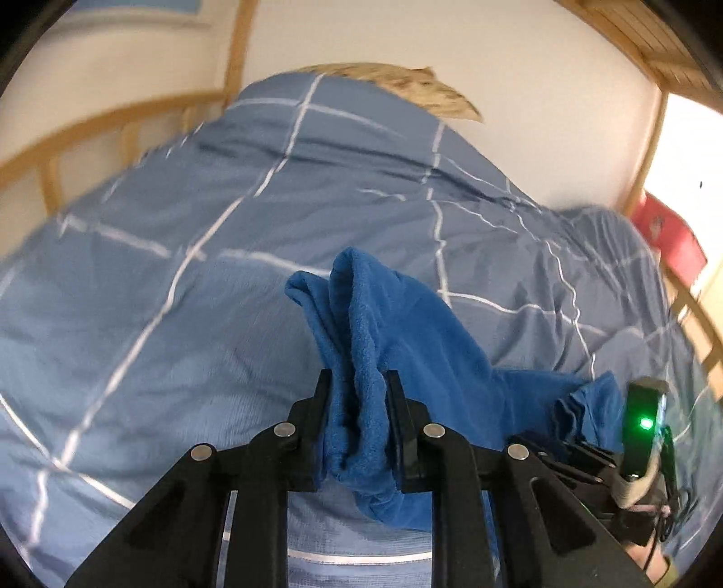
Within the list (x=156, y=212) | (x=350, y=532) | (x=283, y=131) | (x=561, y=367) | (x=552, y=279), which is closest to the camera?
(x=350, y=532)

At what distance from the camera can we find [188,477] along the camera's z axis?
0.051m

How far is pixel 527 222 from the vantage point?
675mm

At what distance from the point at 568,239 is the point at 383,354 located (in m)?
0.877

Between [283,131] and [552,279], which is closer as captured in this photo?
[552,279]

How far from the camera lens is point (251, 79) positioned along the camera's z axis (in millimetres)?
789

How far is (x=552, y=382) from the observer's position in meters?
0.254

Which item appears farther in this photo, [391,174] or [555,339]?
[391,174]

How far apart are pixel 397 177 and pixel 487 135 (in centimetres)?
59.8

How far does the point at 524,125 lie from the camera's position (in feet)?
2.511

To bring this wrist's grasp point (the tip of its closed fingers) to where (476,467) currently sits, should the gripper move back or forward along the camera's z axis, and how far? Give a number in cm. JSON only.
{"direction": "back", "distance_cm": 7.3}

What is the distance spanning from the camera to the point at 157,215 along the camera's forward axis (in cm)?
32.8

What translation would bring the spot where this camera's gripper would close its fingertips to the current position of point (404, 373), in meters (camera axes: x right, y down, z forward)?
(0.026, 0.001, 0.017)

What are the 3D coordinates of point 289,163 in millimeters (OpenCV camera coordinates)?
(-146, -306, 525)

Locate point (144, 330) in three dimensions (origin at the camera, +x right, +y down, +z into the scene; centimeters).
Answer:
(-22.7, 2.4, 23.1)

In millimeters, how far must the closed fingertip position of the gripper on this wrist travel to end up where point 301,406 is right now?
47

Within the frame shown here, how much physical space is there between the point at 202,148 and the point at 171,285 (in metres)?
0.459

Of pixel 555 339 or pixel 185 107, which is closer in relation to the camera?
pixel 555 339

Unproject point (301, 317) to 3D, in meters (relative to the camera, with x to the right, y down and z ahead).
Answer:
(-0.057, 0.010, 0.275)

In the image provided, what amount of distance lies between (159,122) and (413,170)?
794mm

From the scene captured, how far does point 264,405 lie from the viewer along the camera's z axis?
0.207 meters

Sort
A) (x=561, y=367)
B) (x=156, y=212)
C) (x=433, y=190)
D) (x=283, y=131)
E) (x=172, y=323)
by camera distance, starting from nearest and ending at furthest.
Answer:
(x=172, y=323) < (x=561, y=367) < (x=156, y=212) < (x=283, y=131) < (x=433, y=190)

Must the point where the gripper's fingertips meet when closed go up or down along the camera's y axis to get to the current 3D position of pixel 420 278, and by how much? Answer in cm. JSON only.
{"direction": "up", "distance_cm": 7.2}

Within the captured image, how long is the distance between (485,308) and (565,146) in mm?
1054

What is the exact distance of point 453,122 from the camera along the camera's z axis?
82.4 centimetres

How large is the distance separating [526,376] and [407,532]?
0.202 meters

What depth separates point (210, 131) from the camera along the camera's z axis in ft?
1.704
